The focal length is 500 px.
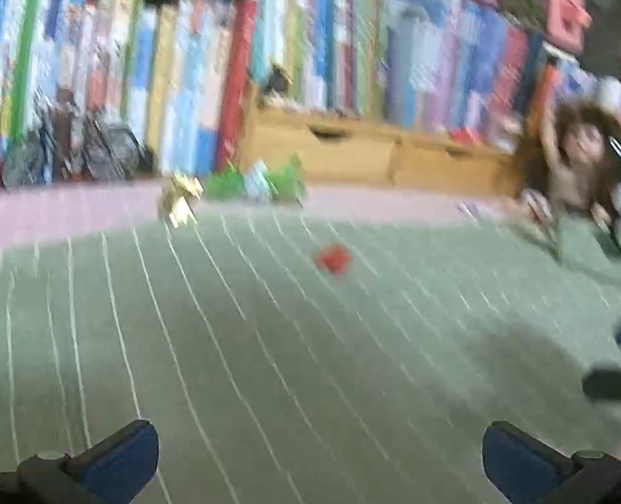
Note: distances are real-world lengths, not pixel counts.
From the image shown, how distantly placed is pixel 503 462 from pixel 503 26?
828 millimetres

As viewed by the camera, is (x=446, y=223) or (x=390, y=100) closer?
(x=446, y=223)

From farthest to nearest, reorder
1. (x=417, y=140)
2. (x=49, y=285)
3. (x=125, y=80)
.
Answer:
(x=417, y=140) > (x=125, y=80) > (x=49, y=285)

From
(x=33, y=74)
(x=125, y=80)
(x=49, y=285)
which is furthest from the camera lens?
(x=125, y=80)

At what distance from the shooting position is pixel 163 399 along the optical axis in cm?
26.7

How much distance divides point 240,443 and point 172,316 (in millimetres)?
119

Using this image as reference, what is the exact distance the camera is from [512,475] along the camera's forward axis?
103 millimetres

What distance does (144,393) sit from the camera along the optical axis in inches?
10.50

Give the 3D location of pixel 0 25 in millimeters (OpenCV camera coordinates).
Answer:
(-317, -243, 412)

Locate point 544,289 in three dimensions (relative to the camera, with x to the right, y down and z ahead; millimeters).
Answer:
(264, 37, 528)

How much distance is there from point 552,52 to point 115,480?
936 millimetres

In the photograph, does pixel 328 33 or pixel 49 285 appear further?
pixel 328 33

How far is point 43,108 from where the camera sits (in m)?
0.495

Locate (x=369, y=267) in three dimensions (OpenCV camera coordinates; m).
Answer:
(0.055, 0.014, 0.476)

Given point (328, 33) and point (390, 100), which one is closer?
point (328, 33)

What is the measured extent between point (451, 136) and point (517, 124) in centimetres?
13.5

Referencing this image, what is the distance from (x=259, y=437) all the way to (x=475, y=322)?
24.0cm

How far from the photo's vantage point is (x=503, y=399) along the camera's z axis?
0.333 meters

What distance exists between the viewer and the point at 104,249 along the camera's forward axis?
400 millimetres

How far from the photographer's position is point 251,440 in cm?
25.5

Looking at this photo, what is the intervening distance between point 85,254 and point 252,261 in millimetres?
143

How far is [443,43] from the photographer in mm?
707

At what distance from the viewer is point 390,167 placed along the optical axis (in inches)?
29.37
